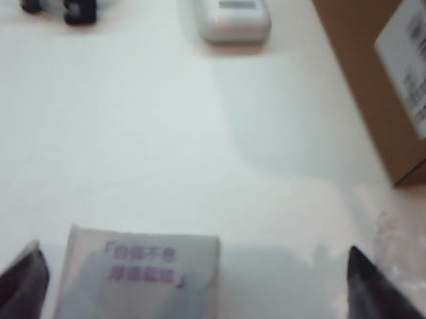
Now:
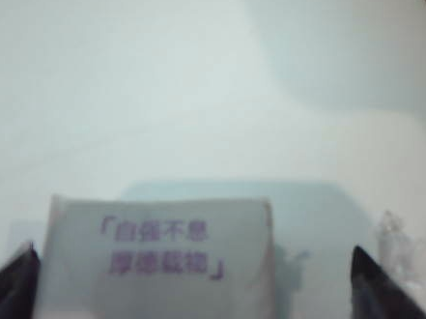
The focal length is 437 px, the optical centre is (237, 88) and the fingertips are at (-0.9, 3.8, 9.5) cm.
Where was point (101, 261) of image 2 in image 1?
[104, 271]
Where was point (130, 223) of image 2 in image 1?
[124, 247]
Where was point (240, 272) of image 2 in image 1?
[195, 284]
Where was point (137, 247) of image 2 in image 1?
[128, 263]
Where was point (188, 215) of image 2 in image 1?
[164, 244]
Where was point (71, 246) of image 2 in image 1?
[83, 259]
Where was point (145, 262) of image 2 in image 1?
[133, 273]
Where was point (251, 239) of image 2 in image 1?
[204, 263]
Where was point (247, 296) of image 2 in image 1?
[199, 300]
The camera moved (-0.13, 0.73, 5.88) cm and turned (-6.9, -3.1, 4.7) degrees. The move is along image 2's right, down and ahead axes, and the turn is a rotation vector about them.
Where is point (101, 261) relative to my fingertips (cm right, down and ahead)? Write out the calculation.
In image 1: (104, 271)
Lens distortion: small
Corrected for the turn = (104, 271) rotated by (6.9, 3.1, -4.7) degrees = (147, 218)
Parallax in x = 147 - 101 = 46 px
Pixels from centre = 147 - 237 = -90 px
Depth = (focal length × move right - pixels from centre × move ahead) / parallax = (437 × (-0.13) - (-90) × 5.88) / 46 = (-56.81 - (-529.2)) / 46 = 472.39 / 46 = 10.3 cm
Right of the camera = (x - centre x) × depth / focal length = (101 - 237) × 10.3 / 437 = -3.2 cm
Down from the camera = (y - centre y) × depth / focal length = (261 - 88) × 10.3 / 437 = 4.1 cm
Offset = (right, down, depth) - fingertips = (-3.2, 4.1, 10.3) - (-0.9, 3.8, 9.5) = (-2.3, 0.3, 0.8) cm
Would closing now pinch that exact spot? maybe
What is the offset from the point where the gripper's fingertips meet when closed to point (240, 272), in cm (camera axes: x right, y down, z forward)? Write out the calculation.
In image 1: (195, 284)
Lens distortion: small
Corrected for the turn = (195, 284) rotated by (6.9, 3.1, -4.7) degrees = (233, 225)
Parallax in y = 225 - 272 = -47 px
Pixels from centre = 225 - 88 = 137 px
Depth = (focal length × move down - pixels from centre × move ahead) / parallax = (437 × 0.73 - 137 × 5.88) / (-47) = (319.01 - 805.56) / (-47) = -486.55 / (-47) = 10.4 cm
Right of the camera = (x - centre x) × depth / focal length = (240 - 237) × 10.4 / 437 = 0.1 cm
Down from the camera = (y - centre y) × depth / focal length = (272 - 88) × 10.4 / 437 = 4.4 cm
Offset = (right, down, depth) - fingertips = (0.1, 4.4, 10.4) - (-0.9, 3.8, 9.5) = (1.0, 0.6, 0.9) cm
Would closing now pinch that exact spot? maybe
